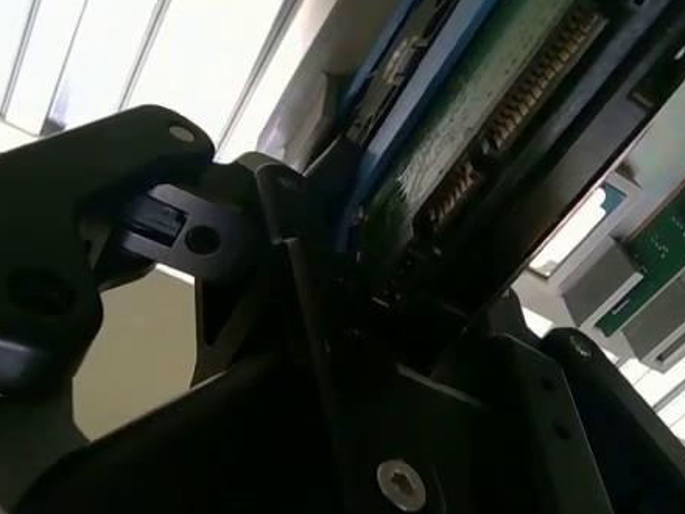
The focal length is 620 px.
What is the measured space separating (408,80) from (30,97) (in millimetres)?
174

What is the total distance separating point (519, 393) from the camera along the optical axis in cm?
9.1

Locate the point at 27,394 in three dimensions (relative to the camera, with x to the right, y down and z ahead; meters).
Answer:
(-0.034, 0.015, 0.069)

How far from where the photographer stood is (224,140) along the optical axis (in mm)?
248

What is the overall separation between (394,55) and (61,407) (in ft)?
0.41

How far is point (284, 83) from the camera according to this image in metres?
0.23

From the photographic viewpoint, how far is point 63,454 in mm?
66

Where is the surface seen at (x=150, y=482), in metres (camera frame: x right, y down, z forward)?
(-0.019, 0.022, 0.064)

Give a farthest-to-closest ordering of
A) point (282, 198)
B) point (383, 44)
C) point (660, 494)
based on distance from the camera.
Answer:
point (383, 44), point (282, 198), point (660, 494)

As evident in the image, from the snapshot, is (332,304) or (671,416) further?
(671,416)

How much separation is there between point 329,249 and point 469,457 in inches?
1.54

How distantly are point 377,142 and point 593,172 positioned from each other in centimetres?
5.5

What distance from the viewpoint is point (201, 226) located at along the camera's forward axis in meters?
0.11

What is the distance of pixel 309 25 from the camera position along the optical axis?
0.22 m

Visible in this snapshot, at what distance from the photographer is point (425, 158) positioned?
0.11 m

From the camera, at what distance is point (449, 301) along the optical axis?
0.11 metres

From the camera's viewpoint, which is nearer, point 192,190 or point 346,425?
point 346,425

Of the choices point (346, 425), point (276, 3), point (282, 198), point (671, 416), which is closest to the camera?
point (346, 425)

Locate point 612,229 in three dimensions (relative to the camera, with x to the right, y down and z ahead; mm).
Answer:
(111, -11, 251)

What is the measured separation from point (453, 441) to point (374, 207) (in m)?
0.05

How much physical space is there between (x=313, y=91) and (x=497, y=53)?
12.5cm

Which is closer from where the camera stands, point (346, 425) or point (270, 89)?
point (346, 425)

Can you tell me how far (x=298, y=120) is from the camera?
0.751 feet
